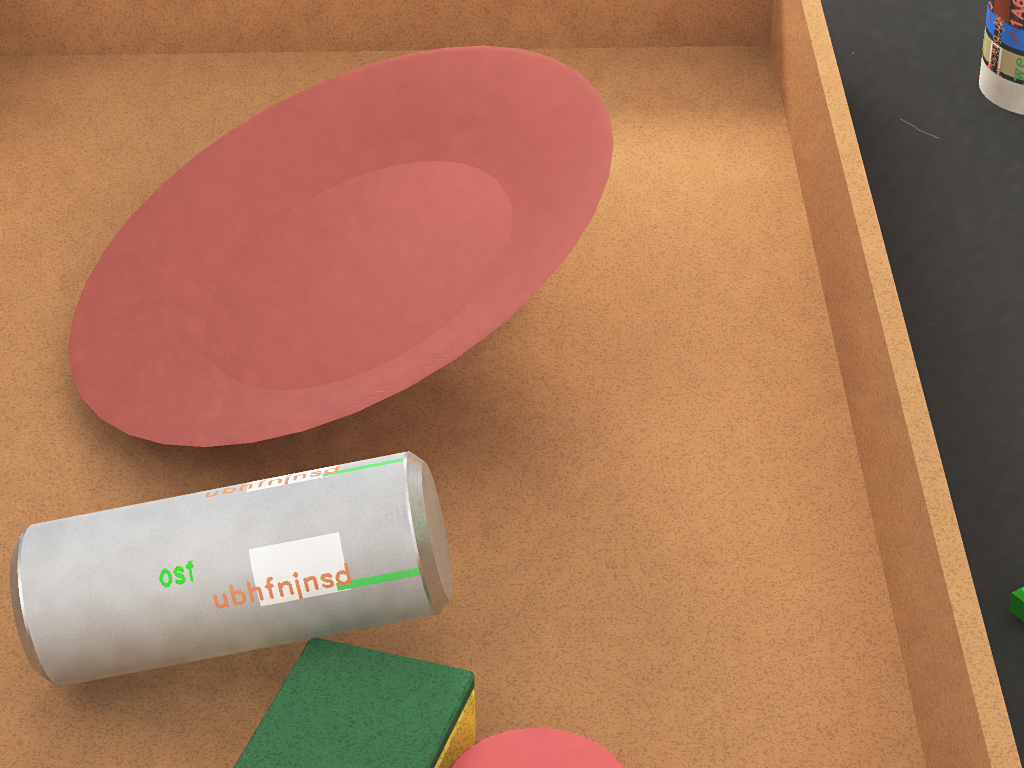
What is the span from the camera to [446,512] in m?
0.860

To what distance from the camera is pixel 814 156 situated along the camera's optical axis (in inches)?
39.26

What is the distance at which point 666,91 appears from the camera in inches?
43.98

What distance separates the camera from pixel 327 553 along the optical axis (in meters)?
0.738

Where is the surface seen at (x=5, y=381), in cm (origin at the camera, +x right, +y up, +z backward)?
(-19.7, 0.1, -93.0)

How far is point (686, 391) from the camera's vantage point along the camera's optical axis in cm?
92.0

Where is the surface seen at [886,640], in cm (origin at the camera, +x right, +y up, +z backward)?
(12.6, -8.6, -80.2)

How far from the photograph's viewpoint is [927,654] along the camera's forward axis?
0.748 m

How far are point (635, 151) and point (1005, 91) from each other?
0.583 ft

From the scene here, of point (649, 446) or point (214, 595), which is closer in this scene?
point (214, 595)

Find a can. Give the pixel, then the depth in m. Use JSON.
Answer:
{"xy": [231, 570], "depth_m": 0.741}

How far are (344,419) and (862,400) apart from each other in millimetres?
195

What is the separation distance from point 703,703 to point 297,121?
344 millimetres

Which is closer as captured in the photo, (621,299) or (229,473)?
(229,473)

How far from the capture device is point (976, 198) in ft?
3.416

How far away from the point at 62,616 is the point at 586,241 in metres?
0.343

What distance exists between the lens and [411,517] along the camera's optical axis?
737 mm

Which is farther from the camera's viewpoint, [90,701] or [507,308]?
[507,308]
